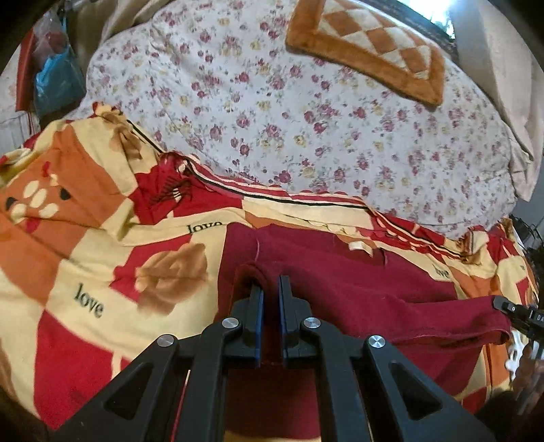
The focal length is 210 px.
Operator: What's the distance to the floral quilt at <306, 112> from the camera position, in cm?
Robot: 36.7 cm
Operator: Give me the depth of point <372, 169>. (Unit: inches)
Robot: 15.5 in
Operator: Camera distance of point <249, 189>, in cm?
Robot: 39.6 cm
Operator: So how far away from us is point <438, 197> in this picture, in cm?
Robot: 41.3 cm
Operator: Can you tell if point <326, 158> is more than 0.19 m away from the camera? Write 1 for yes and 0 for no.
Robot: 1
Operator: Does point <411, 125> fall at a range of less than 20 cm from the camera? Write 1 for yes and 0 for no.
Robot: 0
